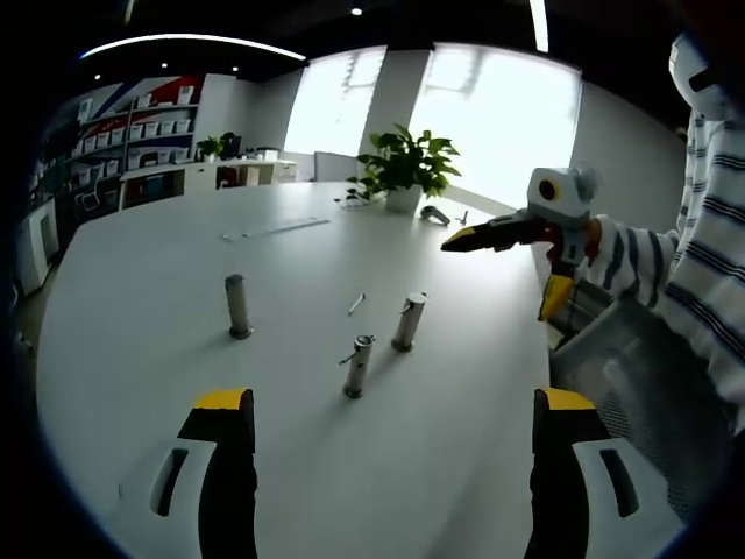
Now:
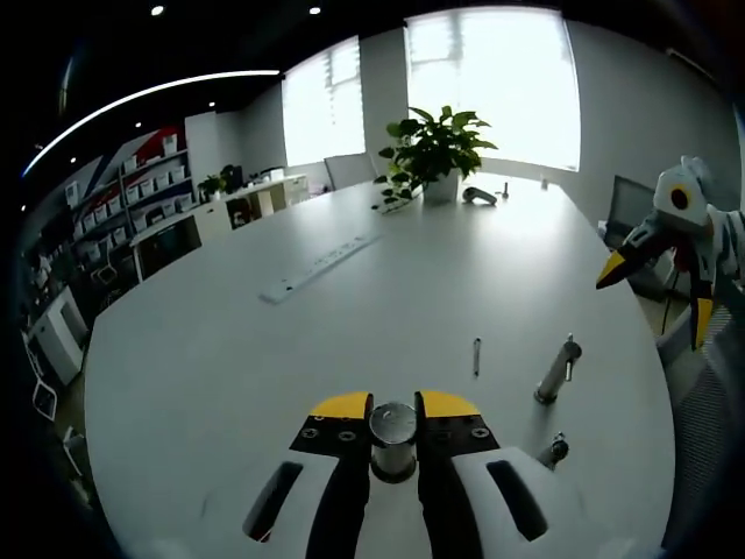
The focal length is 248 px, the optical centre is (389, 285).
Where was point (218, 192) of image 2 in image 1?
[213, 155]
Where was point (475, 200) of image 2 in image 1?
[430, 218]
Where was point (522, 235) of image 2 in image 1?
hidden
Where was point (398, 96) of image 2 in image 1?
[403, 112]
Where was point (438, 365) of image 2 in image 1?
[325, 301]
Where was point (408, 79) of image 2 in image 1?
[417, 100]
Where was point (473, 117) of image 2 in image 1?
[447, 144]
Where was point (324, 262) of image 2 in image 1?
[279, 226]
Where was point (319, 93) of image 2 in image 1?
[334, 90]
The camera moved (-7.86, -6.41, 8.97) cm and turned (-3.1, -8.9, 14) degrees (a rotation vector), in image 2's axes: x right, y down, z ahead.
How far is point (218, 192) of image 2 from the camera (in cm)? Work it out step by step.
Match in image 1: (213, 155)
Lens distortion: too large to triangulate
Estimated depth ≈ 232.9 cm
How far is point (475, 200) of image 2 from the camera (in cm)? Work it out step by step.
Match in image 1: (430, 218)
Lens distortion: too large to triangulate
Estimated depth ≈ 85.1 cm
